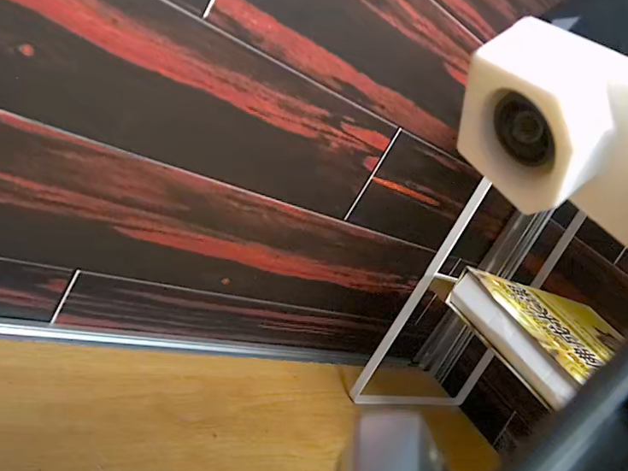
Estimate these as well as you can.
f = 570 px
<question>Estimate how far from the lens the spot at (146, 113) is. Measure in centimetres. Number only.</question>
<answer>46.5</answer>
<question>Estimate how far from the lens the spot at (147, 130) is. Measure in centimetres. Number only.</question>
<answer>47.4</answer>
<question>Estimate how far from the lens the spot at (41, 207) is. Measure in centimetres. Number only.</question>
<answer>47.1</answer>
